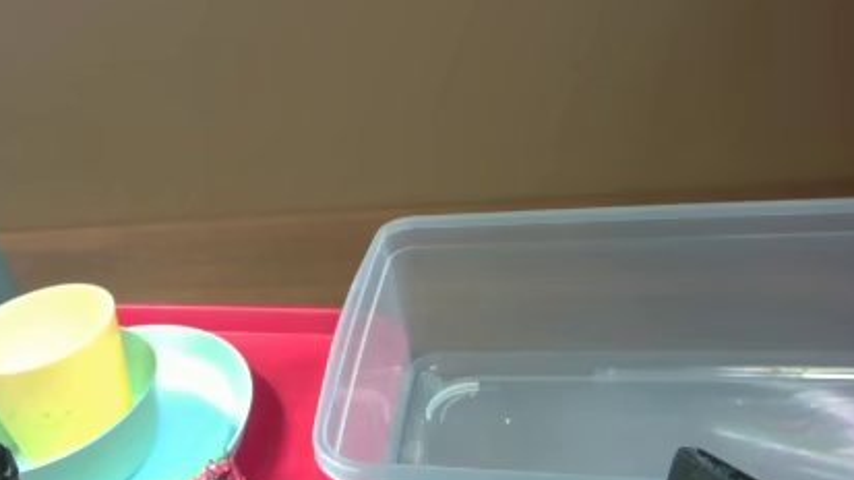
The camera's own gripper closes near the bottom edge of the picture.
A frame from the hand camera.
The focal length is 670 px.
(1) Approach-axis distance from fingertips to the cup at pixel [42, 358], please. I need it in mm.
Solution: 203 mm.
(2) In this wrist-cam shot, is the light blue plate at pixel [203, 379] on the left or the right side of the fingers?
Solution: Left.
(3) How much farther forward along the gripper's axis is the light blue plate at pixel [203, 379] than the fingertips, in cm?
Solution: 25.8 cm.
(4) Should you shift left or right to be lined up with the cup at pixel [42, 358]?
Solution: Left.
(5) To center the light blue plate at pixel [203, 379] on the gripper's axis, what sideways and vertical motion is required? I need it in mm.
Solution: 84 mm left, then 177 mm down.
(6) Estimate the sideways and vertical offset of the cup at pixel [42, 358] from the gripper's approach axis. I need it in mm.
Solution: 150 mm left, then 125 mm down.
